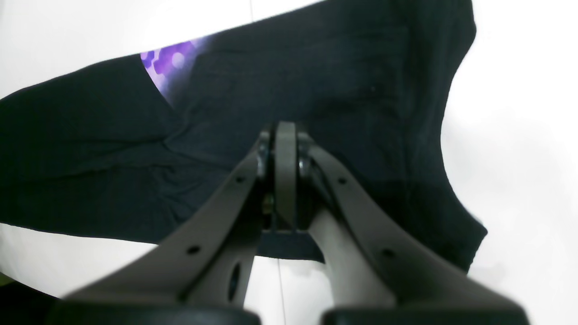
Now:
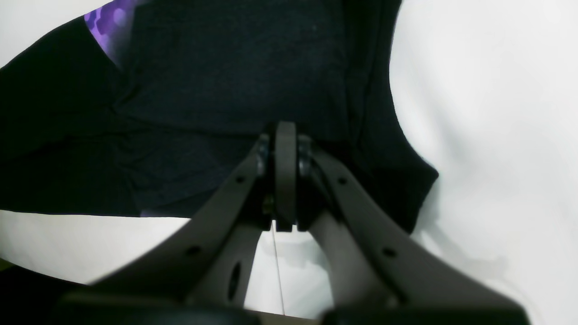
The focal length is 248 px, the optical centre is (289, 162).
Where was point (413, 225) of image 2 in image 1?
hidden
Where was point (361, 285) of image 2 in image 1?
on the gripper
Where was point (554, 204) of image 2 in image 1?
[540, 249]
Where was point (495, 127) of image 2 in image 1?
[483, 177]
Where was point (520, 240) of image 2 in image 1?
[510, 282]
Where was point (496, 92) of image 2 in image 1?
[483, 146]
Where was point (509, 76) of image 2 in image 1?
[494, 133]
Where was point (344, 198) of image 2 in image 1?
on the gripper
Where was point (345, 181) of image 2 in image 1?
on the gripper
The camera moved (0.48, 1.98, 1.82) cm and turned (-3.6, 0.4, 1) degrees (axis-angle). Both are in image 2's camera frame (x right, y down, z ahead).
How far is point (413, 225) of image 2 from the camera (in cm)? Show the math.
Match in image 1: hidden, so can't triangulate
Depth ≈ 17.5 cm
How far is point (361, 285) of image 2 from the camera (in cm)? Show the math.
Match in image 1: it moves with the camera, so can't triangulate
Depth ≈ 6.1 cm
